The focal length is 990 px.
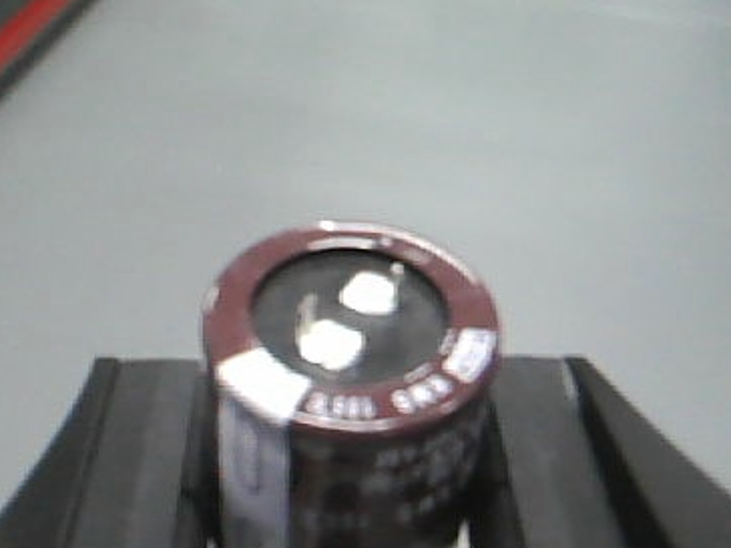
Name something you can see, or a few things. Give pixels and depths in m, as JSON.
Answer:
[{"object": "capacitor", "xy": [346, 474], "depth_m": 0.108}]

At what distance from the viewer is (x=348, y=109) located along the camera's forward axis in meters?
2.05

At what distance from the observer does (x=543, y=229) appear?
1.82 meters

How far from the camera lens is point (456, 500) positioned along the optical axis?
12.0 cm

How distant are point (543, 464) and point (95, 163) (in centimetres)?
184.3

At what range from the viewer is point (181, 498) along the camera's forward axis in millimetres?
107

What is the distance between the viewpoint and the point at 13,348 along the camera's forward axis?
5.041 feet

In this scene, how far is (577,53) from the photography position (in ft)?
7.51

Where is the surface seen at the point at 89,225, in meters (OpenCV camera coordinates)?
(-0.484, -0.084, 1.740)

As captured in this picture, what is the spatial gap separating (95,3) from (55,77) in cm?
33.8

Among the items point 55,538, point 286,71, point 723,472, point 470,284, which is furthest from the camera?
point 286,71

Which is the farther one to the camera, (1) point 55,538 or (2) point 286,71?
(2) point 286,71

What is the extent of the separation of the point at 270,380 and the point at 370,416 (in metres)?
0.01

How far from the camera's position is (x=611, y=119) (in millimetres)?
2100

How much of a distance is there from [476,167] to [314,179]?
0.32 meters

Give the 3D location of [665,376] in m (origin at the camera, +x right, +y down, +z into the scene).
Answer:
(0.465, 0.156, 1.595)

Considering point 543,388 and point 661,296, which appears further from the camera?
point 661,296

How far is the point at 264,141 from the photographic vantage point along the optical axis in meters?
1.95
